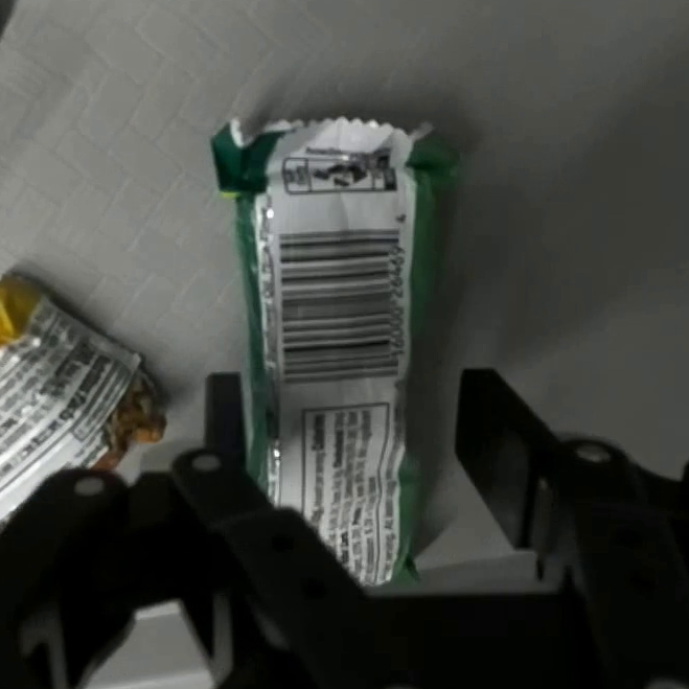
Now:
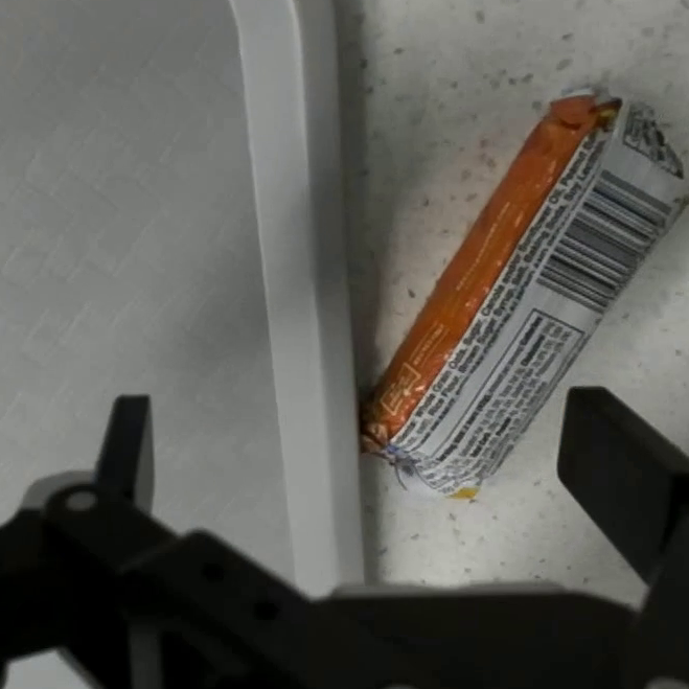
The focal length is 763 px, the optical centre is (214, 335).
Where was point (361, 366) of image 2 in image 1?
out of view
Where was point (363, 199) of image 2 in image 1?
out of view
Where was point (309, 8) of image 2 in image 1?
out of view
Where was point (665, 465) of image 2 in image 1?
on the gripper
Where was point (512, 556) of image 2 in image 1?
out of view
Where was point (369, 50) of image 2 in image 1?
out of view
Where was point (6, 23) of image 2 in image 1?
out of view
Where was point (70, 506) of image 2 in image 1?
on the gripper
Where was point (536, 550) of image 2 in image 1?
out of view
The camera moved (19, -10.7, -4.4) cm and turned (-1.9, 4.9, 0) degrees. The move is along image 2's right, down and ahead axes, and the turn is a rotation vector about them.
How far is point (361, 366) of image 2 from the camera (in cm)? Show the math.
Same point in image 1: out of view, so can't triangulate
Estimated depth ≈ 23.1 cm
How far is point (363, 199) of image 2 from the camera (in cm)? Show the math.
Same point in image 1: out of view, so can't triangulate
Estimated depth ≈ 21.1 cm
